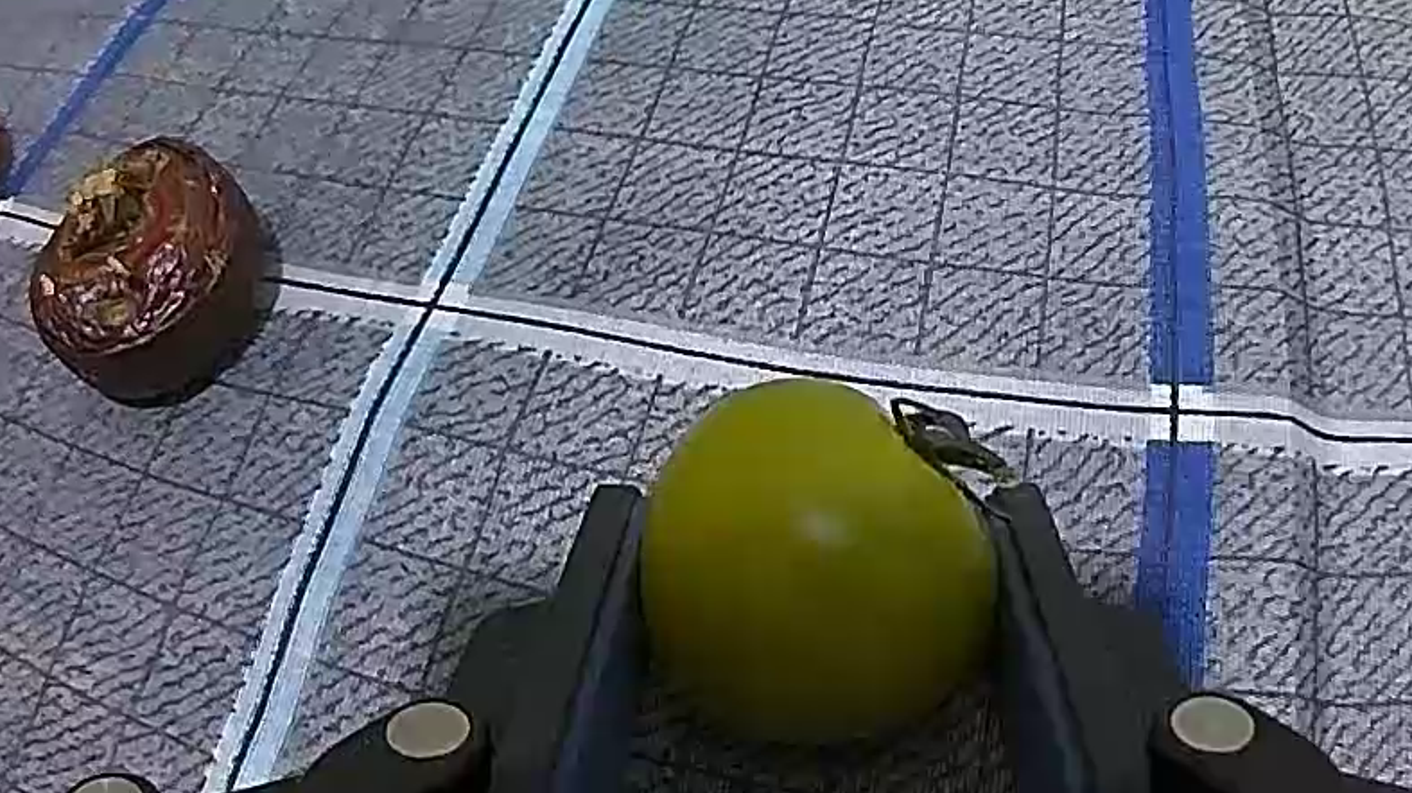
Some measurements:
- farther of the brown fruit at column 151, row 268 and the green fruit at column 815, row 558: the brown fruit
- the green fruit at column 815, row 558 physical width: 3.3 centimeters
